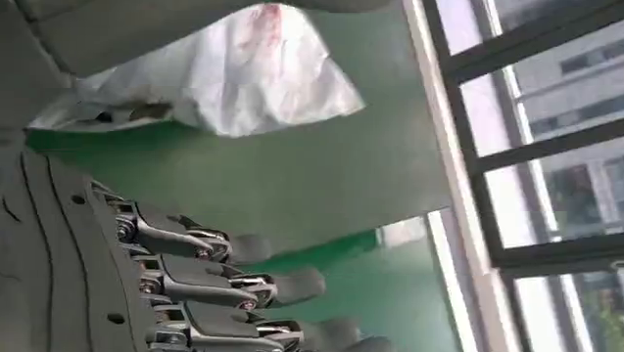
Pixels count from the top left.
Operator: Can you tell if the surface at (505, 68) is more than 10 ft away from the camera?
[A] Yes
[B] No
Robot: [B]
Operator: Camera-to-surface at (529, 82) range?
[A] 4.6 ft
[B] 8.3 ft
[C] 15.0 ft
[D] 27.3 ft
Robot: [B]
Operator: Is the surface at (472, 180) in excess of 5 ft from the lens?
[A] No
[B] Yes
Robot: [B]
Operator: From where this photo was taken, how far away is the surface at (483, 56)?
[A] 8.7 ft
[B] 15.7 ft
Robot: [A]
